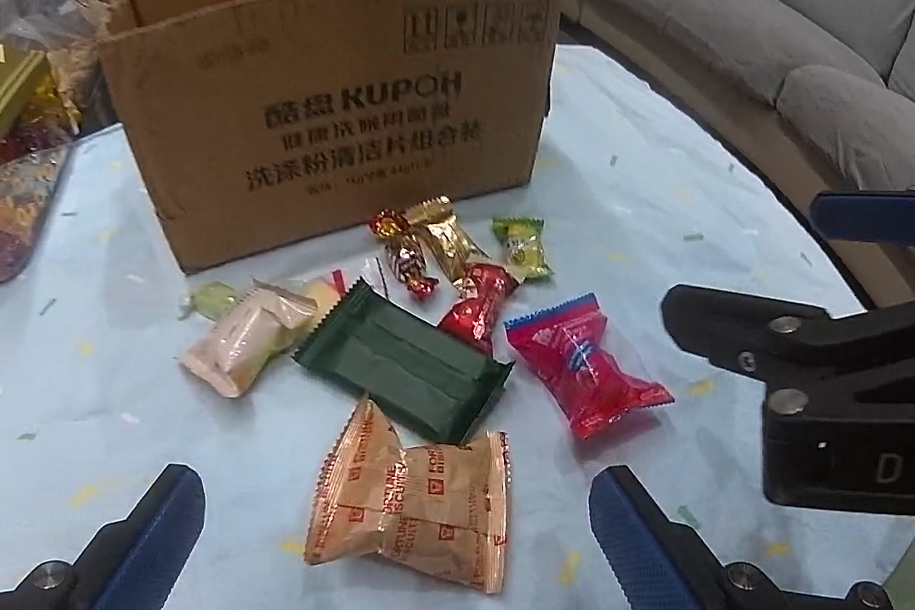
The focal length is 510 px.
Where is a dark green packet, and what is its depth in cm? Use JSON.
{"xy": [432, 381], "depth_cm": 22.5}
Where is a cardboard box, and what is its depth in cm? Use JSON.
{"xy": [303, 88], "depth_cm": 21.8}
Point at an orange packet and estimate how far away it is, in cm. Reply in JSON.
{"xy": [432, 509], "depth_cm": 17.0}
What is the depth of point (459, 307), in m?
0.244
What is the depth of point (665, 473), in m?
0.204
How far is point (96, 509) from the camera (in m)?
0.199
